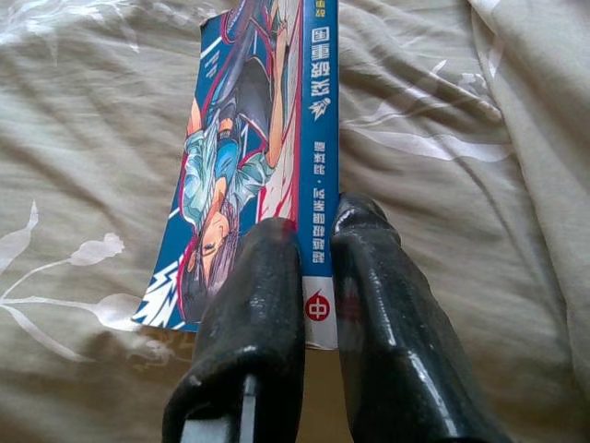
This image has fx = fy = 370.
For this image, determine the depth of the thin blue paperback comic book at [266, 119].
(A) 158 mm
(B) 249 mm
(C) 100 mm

A

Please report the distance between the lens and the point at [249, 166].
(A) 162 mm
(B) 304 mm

A

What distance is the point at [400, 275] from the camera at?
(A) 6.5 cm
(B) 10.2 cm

A

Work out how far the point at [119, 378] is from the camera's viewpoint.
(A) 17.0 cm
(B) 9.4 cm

A

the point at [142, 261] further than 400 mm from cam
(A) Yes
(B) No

B

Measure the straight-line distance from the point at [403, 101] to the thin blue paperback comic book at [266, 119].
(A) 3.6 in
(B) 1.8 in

A

